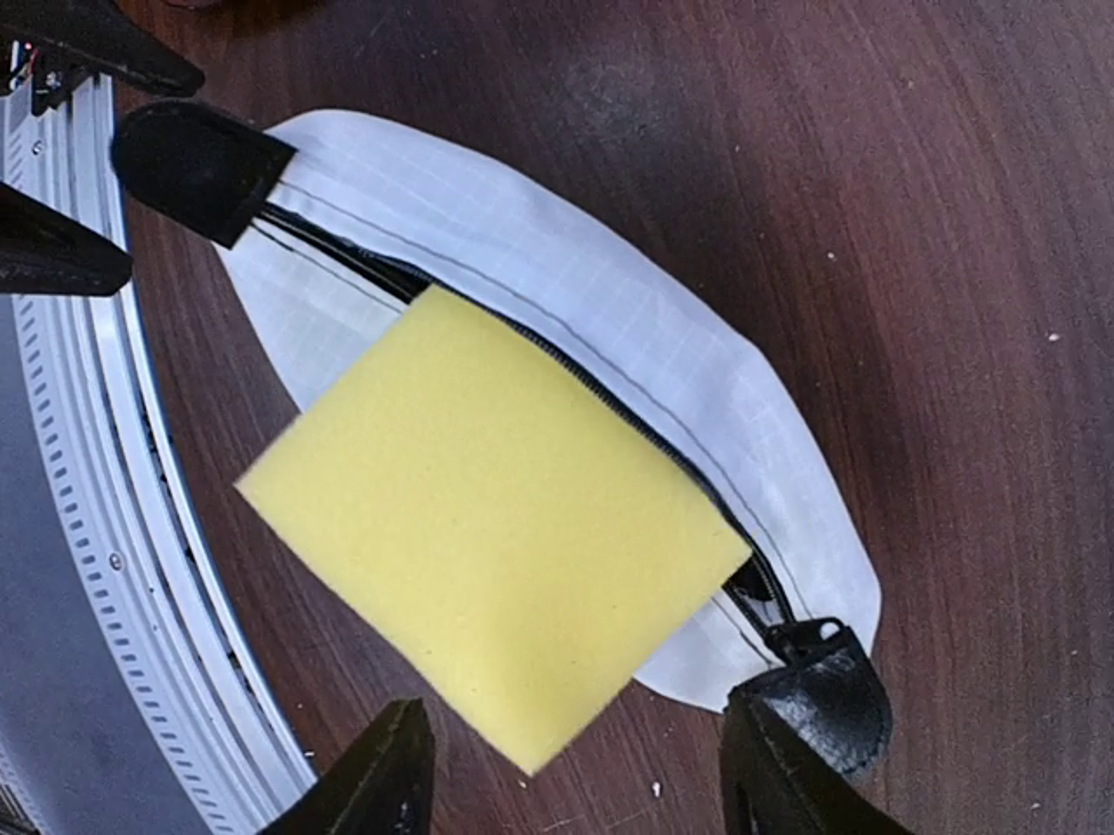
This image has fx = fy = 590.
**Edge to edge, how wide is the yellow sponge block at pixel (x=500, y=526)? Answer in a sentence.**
That'd be about 8.4 centimetres.

